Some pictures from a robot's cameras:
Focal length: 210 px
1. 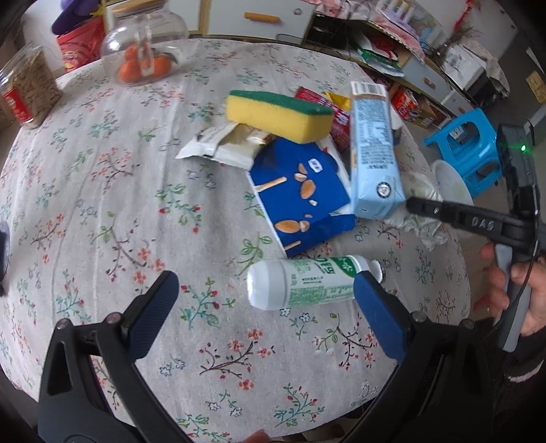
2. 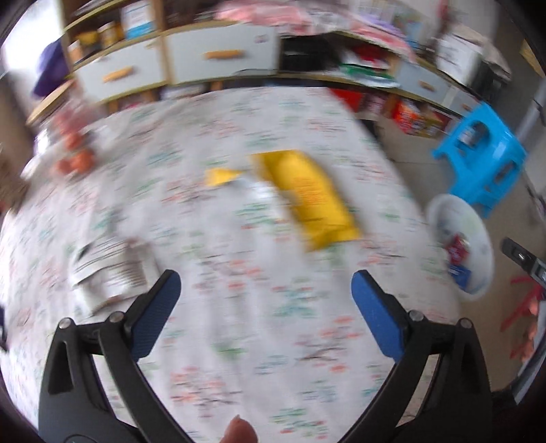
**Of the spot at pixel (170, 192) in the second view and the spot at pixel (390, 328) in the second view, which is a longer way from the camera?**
the spot at pixel (170, 192) in the second view

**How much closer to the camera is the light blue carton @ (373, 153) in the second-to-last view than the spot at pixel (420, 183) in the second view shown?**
56.7 cm

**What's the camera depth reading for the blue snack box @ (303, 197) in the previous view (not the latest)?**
17.1 cm

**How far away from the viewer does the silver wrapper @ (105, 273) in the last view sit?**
14.9 cm

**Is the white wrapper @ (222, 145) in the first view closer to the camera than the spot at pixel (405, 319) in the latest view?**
nope

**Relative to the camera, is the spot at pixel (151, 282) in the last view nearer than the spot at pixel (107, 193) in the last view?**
yep

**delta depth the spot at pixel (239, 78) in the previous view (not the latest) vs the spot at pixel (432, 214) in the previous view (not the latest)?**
10.5 cm

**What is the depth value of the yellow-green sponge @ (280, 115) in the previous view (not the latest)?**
14.8 cm

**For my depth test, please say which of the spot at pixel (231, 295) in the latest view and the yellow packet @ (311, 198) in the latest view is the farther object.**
the yellow packet @ (311, 198) in the latest view

